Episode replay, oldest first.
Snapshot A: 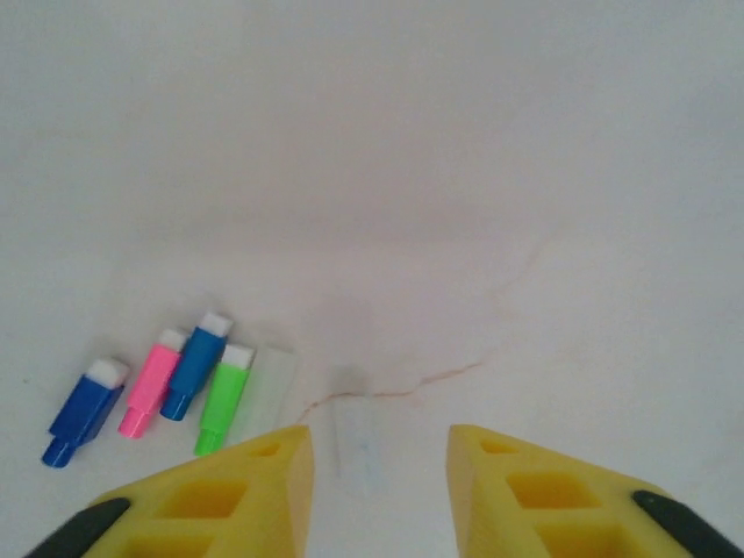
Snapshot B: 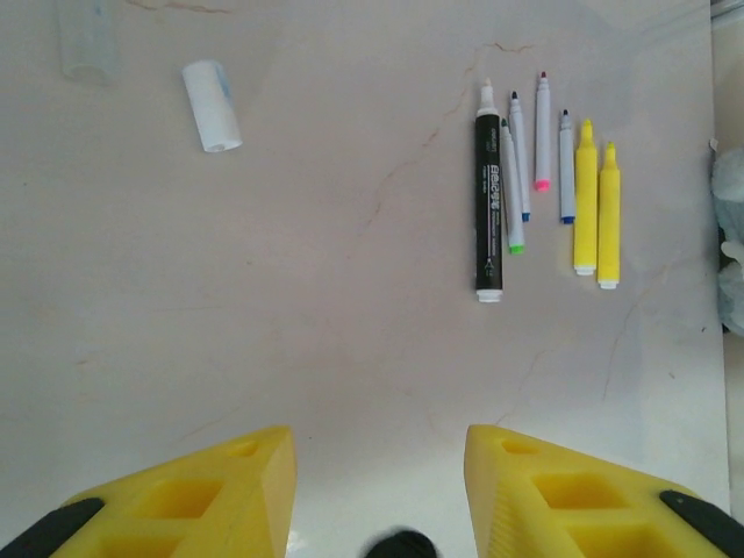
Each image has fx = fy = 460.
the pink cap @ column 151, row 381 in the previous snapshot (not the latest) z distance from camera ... 16.5 cm
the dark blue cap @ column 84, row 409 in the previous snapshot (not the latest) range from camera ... 16.3 cm
